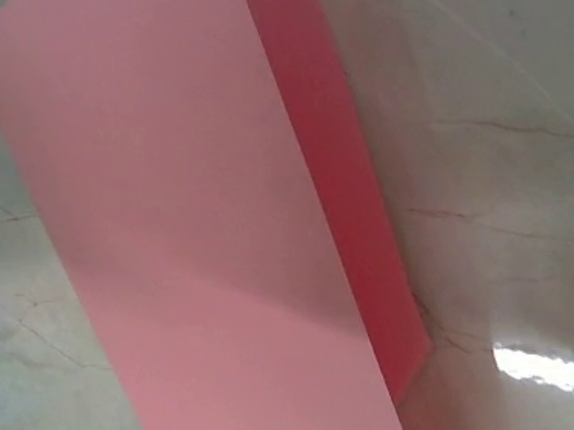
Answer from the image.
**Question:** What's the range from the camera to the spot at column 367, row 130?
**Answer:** 4.5 inches

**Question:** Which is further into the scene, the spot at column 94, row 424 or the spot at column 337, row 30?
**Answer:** the spot at column 94, row 424

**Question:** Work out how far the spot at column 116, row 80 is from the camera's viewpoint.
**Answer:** 4.6 inches

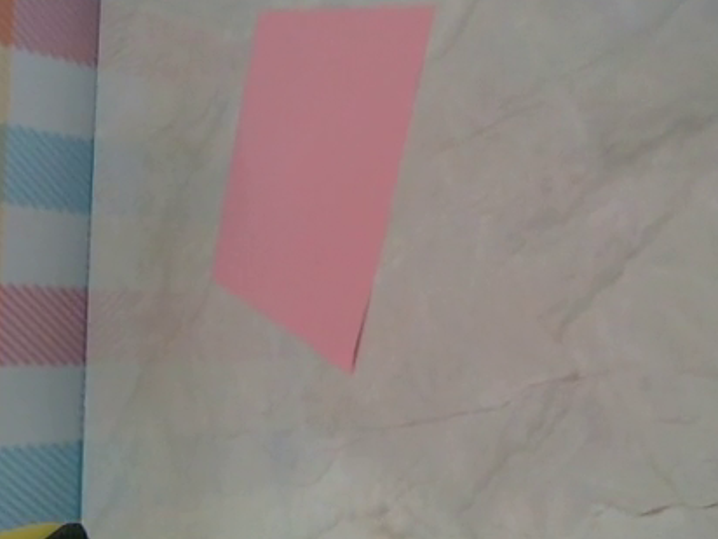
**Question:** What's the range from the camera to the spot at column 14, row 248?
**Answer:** 30.4 inches

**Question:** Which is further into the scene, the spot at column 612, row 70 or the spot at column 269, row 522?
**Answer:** the spot at column 269, row 522

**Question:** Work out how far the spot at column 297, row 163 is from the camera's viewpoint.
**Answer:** 16.6 inches

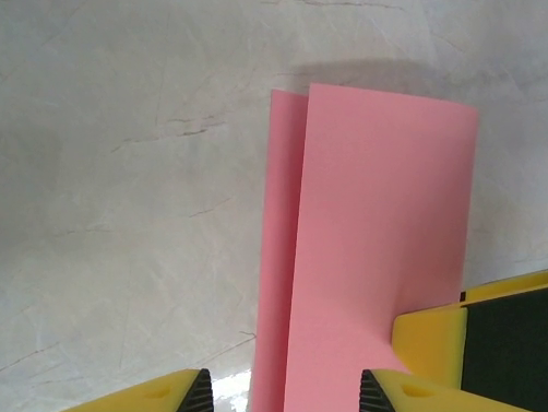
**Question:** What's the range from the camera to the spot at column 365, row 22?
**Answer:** 7.2 inches

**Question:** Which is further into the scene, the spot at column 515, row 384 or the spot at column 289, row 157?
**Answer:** the spot at column 289, row 157

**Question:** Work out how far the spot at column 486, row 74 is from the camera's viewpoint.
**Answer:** 9.0 inches

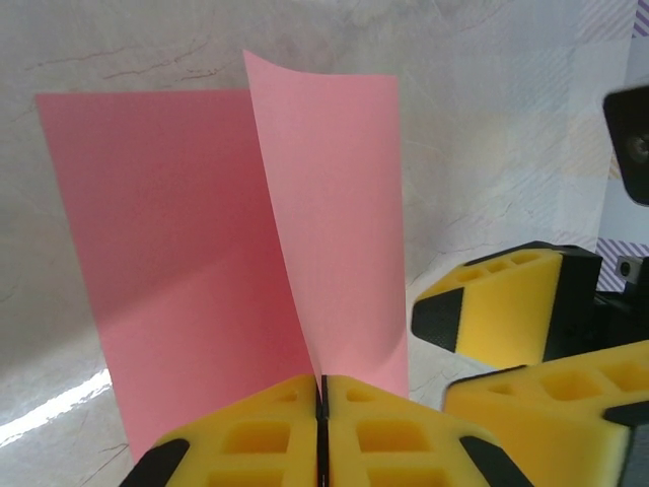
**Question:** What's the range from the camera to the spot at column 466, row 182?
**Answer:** 8.9 inches

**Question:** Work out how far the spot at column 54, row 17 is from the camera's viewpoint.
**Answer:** 3.2 inches

